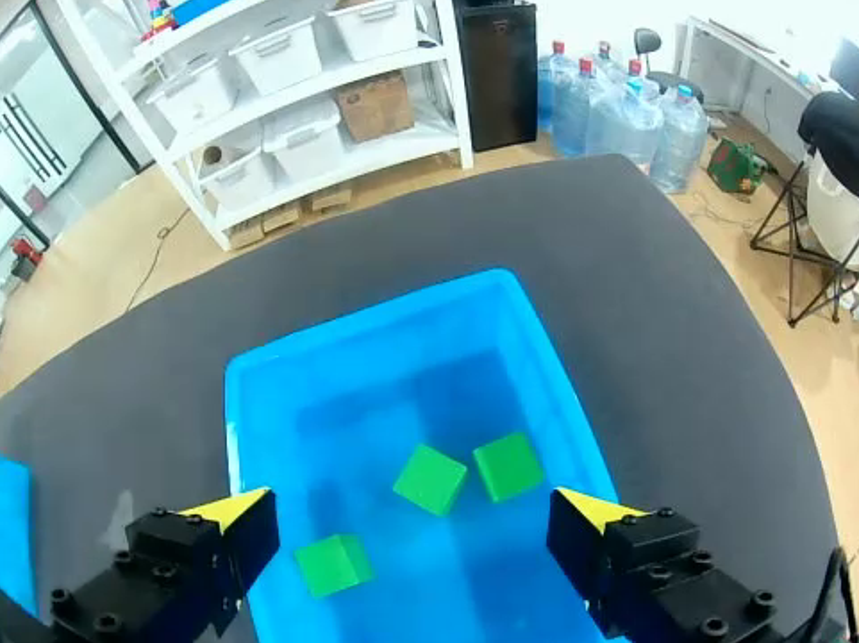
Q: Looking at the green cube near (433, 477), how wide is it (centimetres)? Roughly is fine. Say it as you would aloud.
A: Three centimetres.
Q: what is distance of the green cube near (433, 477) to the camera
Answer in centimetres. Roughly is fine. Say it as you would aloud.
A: Nineteen centimetres.
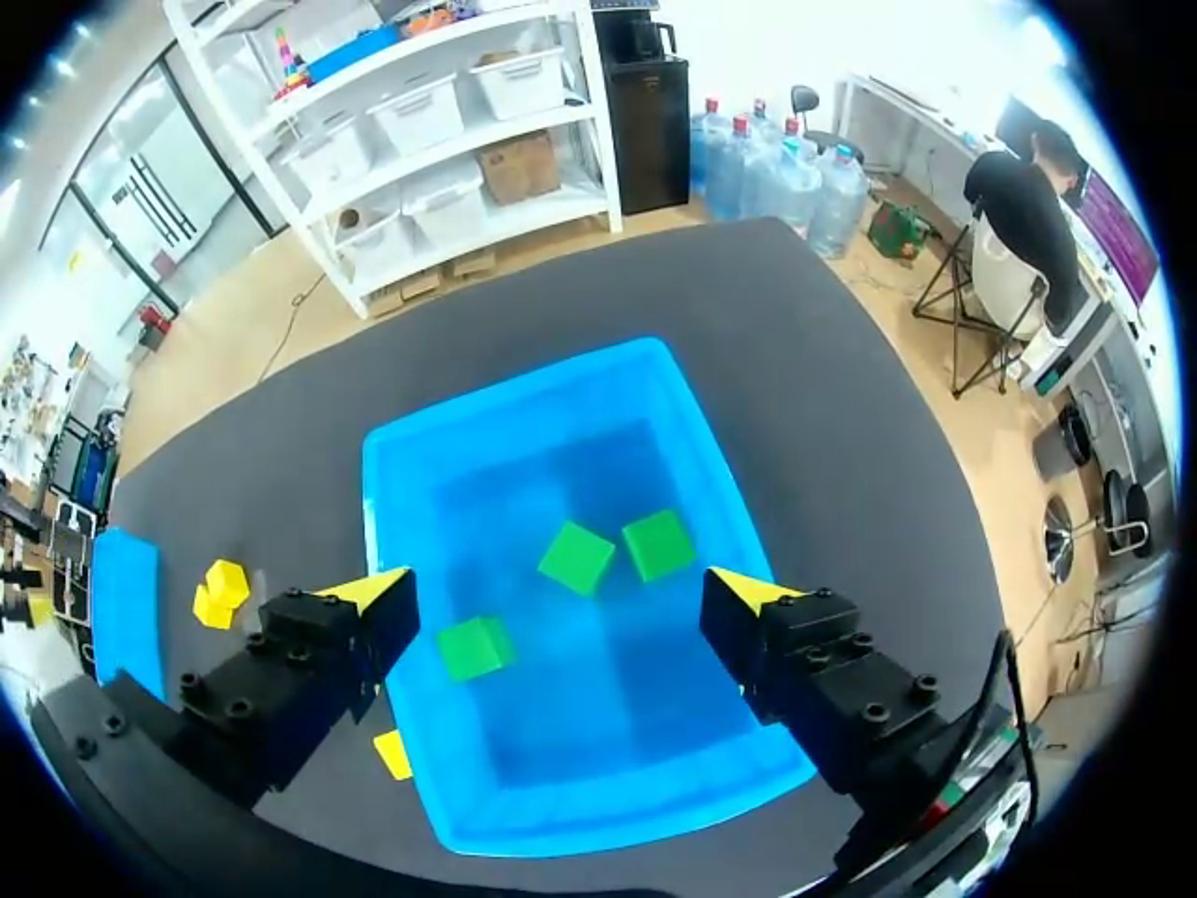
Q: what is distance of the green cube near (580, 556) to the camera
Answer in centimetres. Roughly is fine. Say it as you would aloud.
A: Nineteen centimetres.
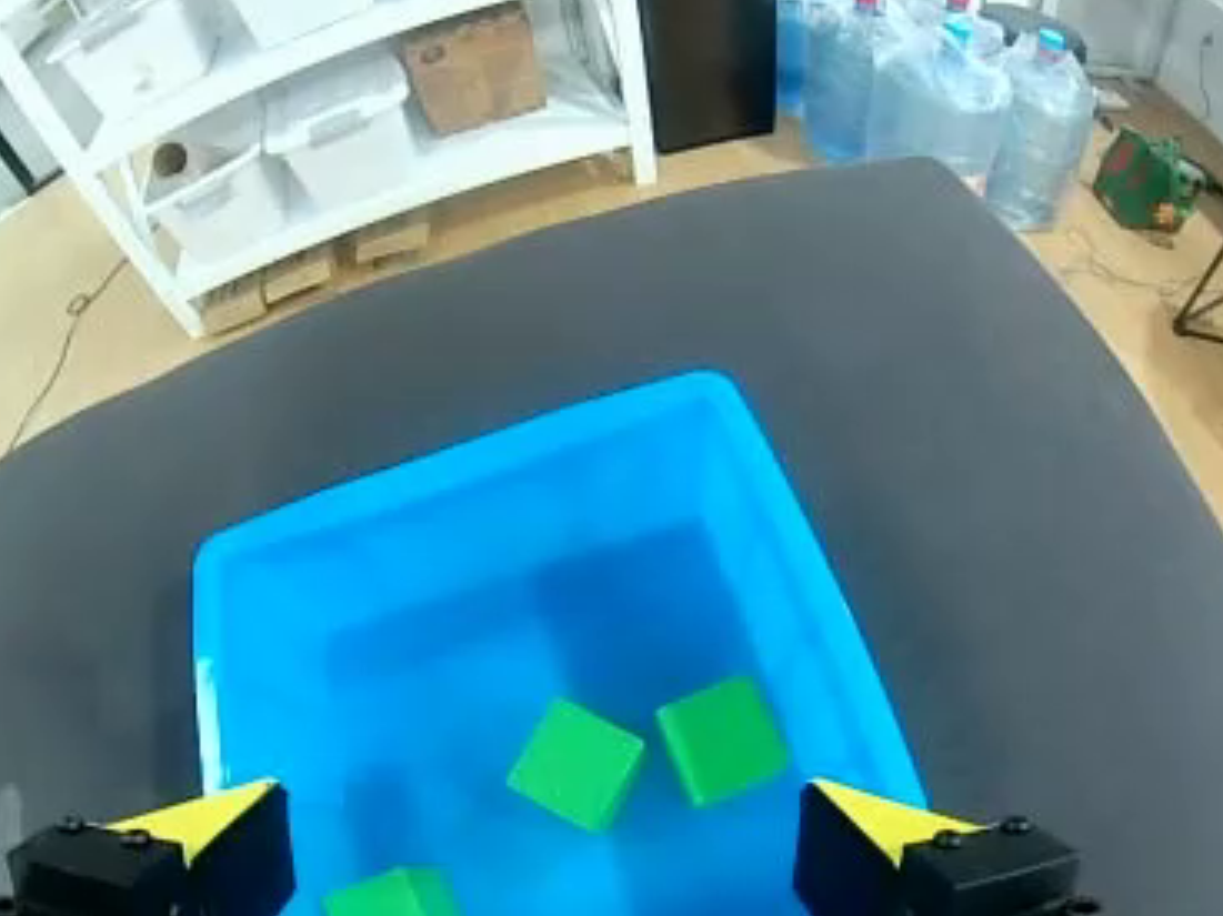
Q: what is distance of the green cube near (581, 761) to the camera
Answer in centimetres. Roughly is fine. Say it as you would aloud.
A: Nineteen centimetres.
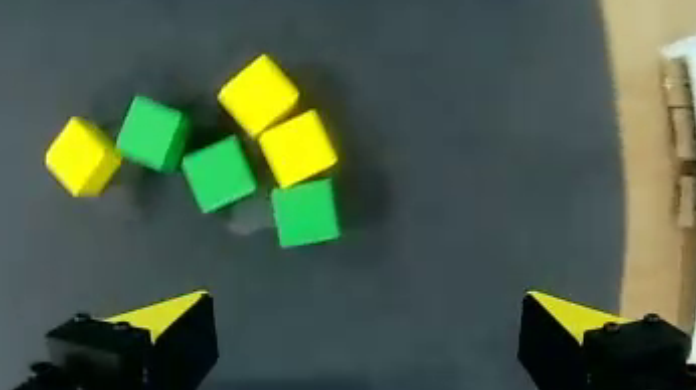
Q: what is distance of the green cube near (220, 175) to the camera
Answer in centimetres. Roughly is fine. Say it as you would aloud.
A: Twenty centimetres.
